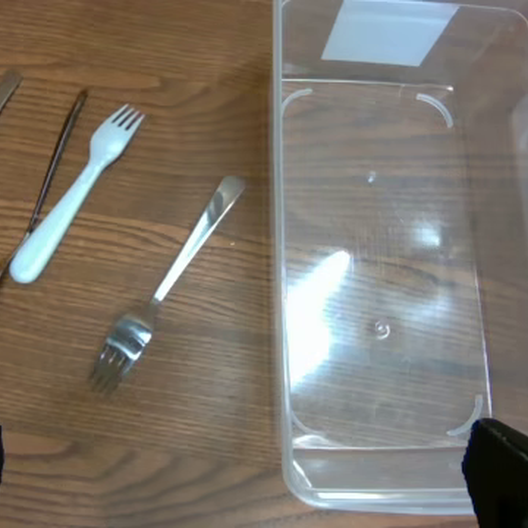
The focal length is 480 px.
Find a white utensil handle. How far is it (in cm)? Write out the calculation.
Position in the image: (37, 250)
Edges: (16, 280), (94, 164)
Size in the image = √((94 - 16)² + (280 - 164)²) = 140 px
Physical size ≈ 10.2 cm
Depth = focal length × physical size / size in the image = 480 × 10.2 / 140 = 35.0 cm
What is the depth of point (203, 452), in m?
0.325
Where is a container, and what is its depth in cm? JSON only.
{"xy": [437, 295], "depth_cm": 36.3}
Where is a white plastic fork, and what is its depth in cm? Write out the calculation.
Position in the image: (112, 137)
Edges: (16, 280), (131, 108)
Size in the image = √((131 - 16)² + (280 - 108)²) = 207 px
Physical size ≈ 15.8 cm
Depth = focal length × physical size / size in the image = 480 × 15.8 / 207 = 36.6 cm
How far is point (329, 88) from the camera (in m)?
0.394
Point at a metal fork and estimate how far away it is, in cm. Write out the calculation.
Position in the image: (132, 330)
Edges: (97, 389), (228, 177)
Size in the image = √((228 - 97)² + (389 - 177)²) = 249 px
Physical size ≈ 18.3 cm
Depth = focal length × physical size / size in the image = 480 × 18.3 / 249 = 35.3 cm
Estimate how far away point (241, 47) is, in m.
0.399
